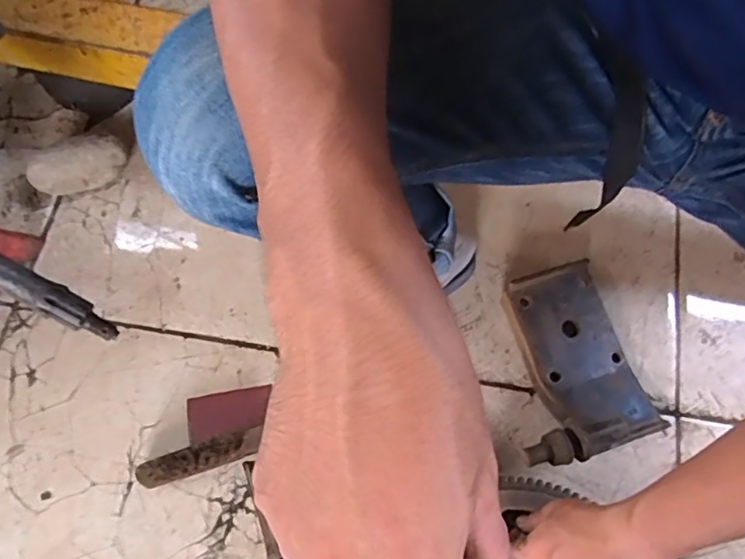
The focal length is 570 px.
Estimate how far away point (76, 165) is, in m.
0.73
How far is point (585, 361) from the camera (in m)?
0.61
